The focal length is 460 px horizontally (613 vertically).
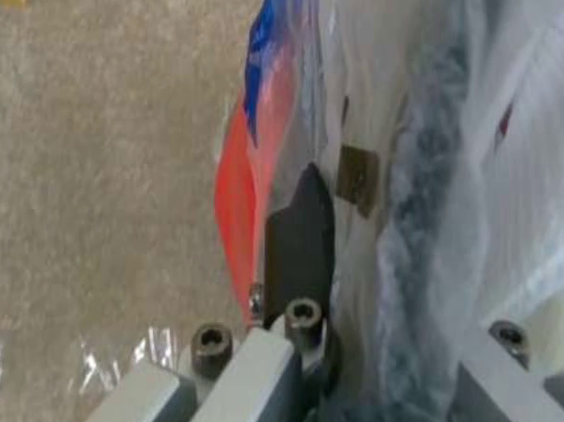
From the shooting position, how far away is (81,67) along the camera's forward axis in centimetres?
42.7

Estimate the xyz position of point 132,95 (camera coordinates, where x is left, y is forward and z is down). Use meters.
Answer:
(0.141, 0.433, -0.082)

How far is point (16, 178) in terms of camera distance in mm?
402

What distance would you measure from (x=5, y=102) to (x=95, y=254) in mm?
132

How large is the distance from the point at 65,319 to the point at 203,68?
0.214 m

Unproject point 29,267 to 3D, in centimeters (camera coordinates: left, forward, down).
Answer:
(21.7, 39.5, 3.6)

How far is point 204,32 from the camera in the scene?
0.457 metres

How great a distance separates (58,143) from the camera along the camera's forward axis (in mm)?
413

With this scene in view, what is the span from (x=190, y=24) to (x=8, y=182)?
0.657ft

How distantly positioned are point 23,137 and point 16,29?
3.08 inches

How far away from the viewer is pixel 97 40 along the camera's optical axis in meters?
0.434

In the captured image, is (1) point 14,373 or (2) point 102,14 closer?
(1) point 14,373

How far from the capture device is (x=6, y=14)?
41.9 cm

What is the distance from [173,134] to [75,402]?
0.642 feet

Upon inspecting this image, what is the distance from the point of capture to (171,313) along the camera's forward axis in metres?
0.413

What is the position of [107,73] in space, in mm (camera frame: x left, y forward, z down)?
(165, 431, -97)

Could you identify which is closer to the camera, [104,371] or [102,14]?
[104,371]

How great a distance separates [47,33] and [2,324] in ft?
0.659

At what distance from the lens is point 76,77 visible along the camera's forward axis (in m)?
0.425

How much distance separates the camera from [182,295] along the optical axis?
0.417 m
